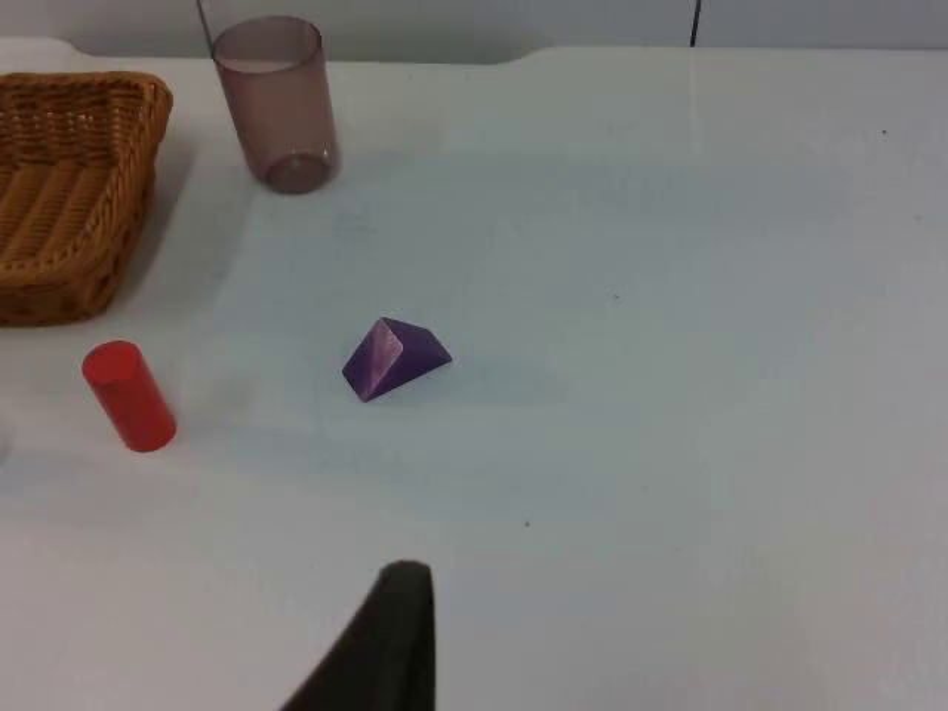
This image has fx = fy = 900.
Longest side of the red cylinder at (128, 394) — how long, in cm? A rough figure will do. Say it as you would aloud.

six centimetres

From end to end, how long is the triangular block at (394, 359), in cm? A rough figure will do. Say it as you would aloud.

six centimetres

how wide would u say the red cylinder at (128, 394) is
(Unit: cm) A rough figure will do. Say it as you would aloud.

three centimetres

I'd like to know the width of the triangular block at (394, 359). (Unit: cm) A rough figure will do. Say it as you would aloud.

four centimetres

From the red cylinder at (128, 394), how far is the triangular block at (394, 359), in cm? A rough figure will do. Say it as you would aloud.

thirteen centimetres

Give me the depth of the red cylinder at (128, 394). (Unit: cm) A rough figure will do. Say it as you would aloud.

forty-four centimetres

What distance separates the triangular block at (394, 359) from the camera, in cm? A rough figure will do. Say it as you would aloud.

forty-eight centimetres

